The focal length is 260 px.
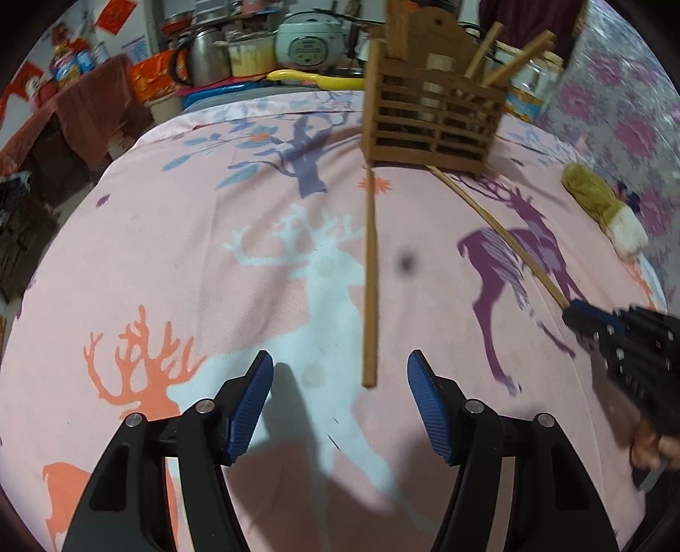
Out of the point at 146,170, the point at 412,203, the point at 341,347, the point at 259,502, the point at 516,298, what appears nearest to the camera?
the point at 259,502

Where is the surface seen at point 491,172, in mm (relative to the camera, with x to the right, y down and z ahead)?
(191, -150, 270)

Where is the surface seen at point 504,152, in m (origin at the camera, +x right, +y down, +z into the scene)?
(0.270, -0.227, 0.326)

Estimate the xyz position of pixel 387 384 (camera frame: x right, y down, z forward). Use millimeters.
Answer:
(24, 49, 128)

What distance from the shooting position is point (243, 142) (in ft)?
0.898

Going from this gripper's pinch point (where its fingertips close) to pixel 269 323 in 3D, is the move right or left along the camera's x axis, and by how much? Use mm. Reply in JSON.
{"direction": "left", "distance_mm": 40}

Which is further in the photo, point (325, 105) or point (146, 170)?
point (325, 105)

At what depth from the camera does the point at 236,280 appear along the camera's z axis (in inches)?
6.19

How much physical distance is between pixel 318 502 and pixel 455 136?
0.324 metres

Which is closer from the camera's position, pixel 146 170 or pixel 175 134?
pixel 146 170

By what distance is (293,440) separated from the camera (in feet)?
0.355

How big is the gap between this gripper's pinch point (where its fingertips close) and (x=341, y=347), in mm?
9

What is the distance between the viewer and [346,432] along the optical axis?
11.3 cm

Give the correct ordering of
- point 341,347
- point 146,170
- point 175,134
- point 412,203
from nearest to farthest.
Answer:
point 341,347 < point 412,203 < point 146,170 < point 175,134

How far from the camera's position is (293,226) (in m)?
0.186

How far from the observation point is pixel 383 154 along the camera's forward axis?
24.0 centimetres

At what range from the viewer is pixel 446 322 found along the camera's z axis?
0.150 m

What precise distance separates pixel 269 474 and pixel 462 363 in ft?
0.391

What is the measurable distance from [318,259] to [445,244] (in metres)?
0.098

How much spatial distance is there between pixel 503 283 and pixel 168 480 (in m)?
0.250

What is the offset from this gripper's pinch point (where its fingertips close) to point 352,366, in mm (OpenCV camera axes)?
(6, 5, 2)

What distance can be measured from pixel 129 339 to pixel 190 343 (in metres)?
0.050

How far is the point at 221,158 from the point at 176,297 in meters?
0.186

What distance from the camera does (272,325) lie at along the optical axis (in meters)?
0.142

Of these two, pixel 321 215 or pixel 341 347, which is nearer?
pixel 341 347

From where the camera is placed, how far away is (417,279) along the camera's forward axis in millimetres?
168

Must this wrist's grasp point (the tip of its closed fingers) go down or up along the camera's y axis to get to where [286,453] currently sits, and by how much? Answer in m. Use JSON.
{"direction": "down", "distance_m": 0.043}
